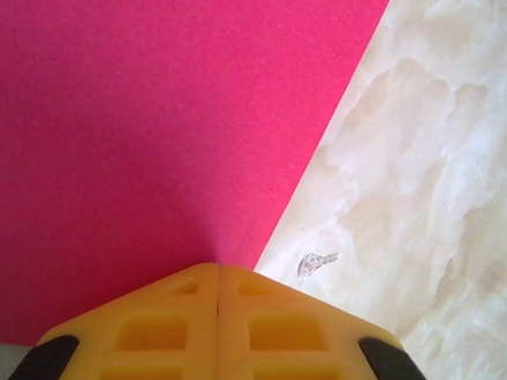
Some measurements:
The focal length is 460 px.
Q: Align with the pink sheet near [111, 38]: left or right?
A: Left.
